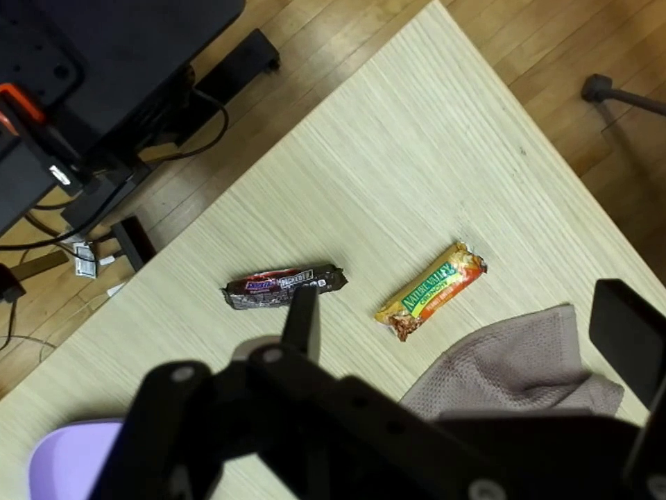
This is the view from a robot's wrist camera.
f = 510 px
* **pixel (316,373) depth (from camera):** 4 inches
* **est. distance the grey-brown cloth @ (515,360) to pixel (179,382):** 21 inches
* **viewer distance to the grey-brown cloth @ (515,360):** 22 inches
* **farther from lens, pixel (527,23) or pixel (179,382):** pixel (527,23)
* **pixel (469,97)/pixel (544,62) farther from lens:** pixel (544,62)
